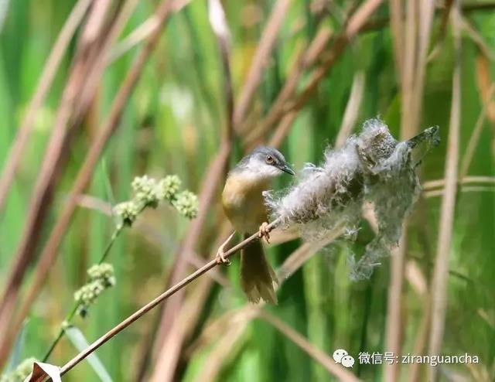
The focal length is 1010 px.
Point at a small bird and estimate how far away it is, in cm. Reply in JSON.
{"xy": [252, 217], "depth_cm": 88.4}
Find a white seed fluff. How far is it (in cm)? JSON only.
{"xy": [355, 187], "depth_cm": 66.8}
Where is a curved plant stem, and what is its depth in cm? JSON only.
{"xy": [158, 302], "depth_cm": 66.3}
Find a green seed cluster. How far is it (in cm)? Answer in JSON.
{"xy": [154, 198], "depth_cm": 77.2}
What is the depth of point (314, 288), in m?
1.016
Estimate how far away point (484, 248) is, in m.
0.981
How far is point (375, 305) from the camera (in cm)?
96.5
